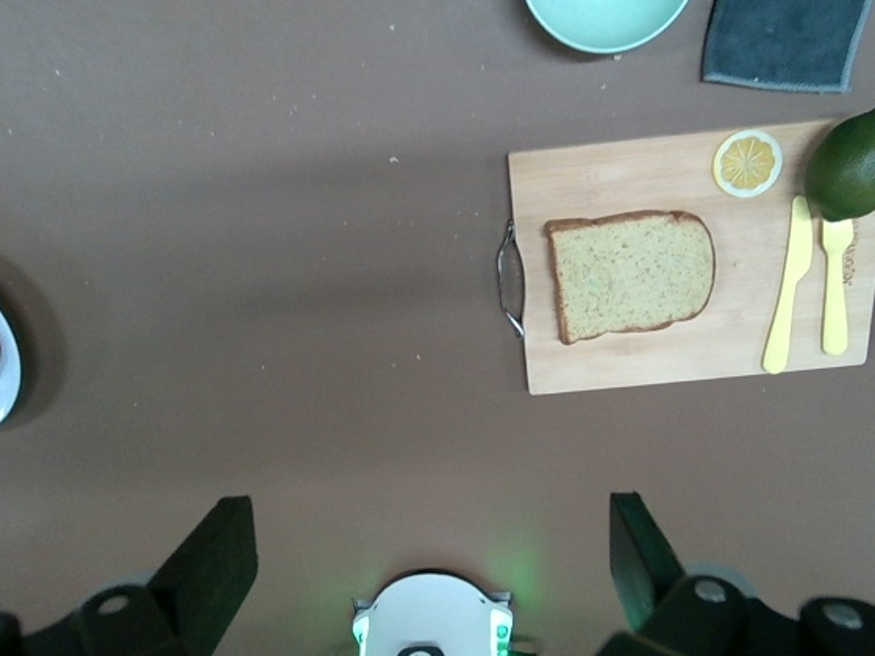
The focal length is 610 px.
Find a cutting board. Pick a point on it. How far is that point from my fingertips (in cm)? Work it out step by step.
Where the fingertips would meet: at (433, 503), depth ≈ 16.4 cm
Cutting board: at (592, 180), depth ≈ 53.2 cm
Ahead = object depth - fingertip depth = 53.2 - 16.4 = 36.8 cm
Right of the fingertips ≈ 11.6 cm
Down from the fingertips ≈ -15.1 cm
Total distance = √(ahead² + right² + down²) = √(36.8² + 11.6² + (-15.1)²) = 41.4 cm
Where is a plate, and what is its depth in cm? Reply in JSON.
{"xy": [10, 366], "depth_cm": 56.4}
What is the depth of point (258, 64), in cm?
50.3
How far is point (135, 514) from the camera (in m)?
0.659
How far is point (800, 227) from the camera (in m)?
0.541
